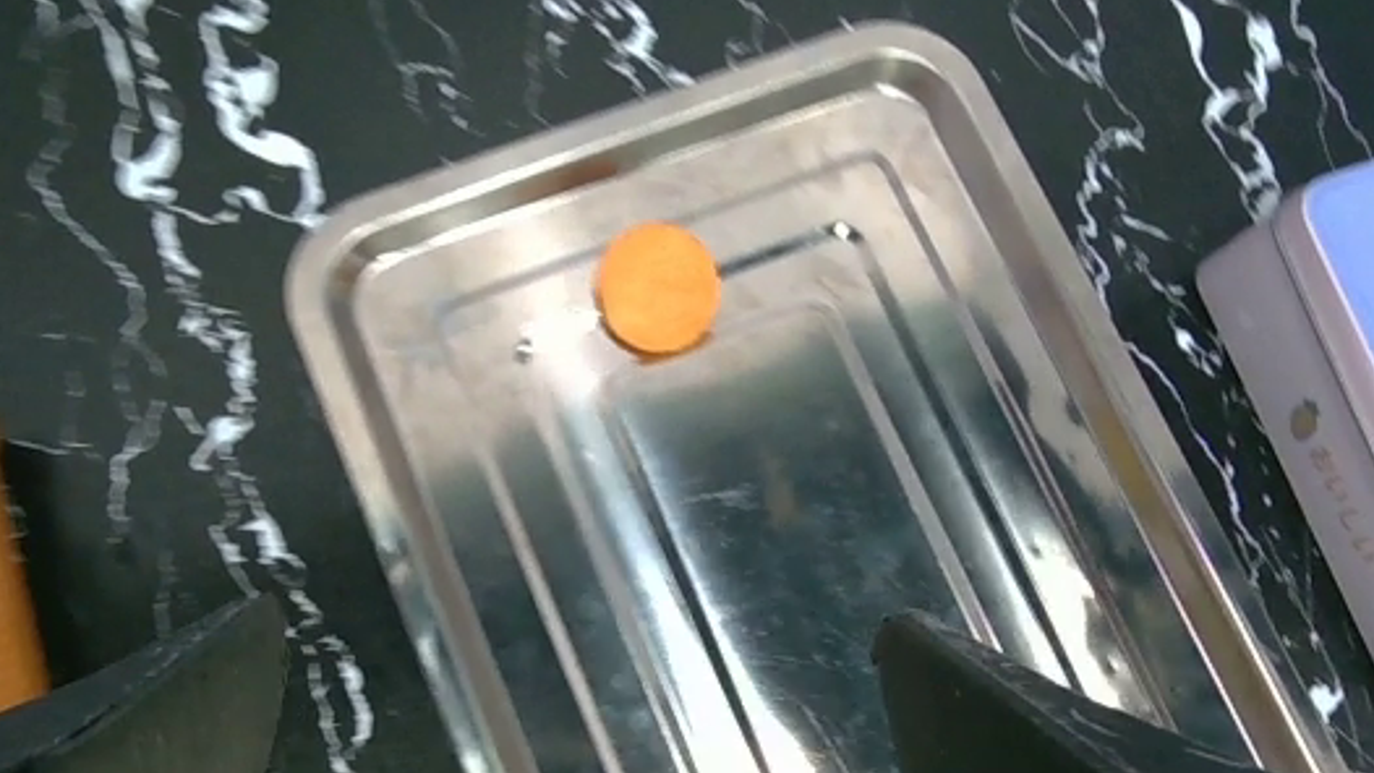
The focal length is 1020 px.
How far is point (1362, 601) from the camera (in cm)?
33.9
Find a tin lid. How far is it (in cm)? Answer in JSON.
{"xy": [1354, 233], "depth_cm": 31.4}
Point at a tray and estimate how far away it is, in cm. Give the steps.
Location: (651, 560)
Edge pixels: (456, 741), (1184, 464)
Size in the image = √((1184 − 456)² + (741 − 464)²) = 779 px
Physical size ≈ 25.8 cm
Depth = focal length × physical size ÷ size in the image = 1020 × 25.8 ÷ 779 = 33.8 cm
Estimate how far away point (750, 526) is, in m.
0.34
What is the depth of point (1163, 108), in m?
0.38
